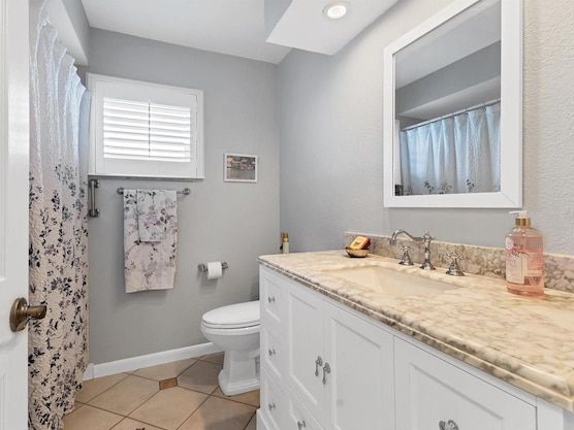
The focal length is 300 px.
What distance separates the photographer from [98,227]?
2065 mm

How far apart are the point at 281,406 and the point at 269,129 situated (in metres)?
2.09

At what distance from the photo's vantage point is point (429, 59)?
1320 millimetres

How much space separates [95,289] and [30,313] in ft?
5.39

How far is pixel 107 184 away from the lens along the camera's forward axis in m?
2.09

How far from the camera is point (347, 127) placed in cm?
179

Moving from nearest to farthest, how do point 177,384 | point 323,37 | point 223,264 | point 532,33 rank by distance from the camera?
point 532,33 → point 323,37 → point 177,384 → point 223,264

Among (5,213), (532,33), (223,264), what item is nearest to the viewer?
(5,213)

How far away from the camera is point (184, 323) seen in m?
2.32

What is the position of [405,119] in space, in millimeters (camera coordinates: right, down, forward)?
(551, -451, 1434)

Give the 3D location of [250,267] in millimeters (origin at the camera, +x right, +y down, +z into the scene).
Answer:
(-321, 454, 2557)

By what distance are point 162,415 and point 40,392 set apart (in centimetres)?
73

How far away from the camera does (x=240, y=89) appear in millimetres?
2528

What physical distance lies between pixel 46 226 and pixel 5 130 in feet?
2.67

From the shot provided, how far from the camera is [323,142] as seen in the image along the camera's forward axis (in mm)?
2015

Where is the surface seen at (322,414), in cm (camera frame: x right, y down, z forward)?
(12, 67, 100)

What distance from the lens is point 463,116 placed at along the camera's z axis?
3.91 ft

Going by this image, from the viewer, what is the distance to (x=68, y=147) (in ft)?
5.31

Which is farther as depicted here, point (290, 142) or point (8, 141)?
point (290, 142)

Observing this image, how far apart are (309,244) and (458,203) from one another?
117 cm

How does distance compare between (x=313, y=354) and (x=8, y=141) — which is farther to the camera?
(x=313, y=354)

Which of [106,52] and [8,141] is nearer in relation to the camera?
[8,141]

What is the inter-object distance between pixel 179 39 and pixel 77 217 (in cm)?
150
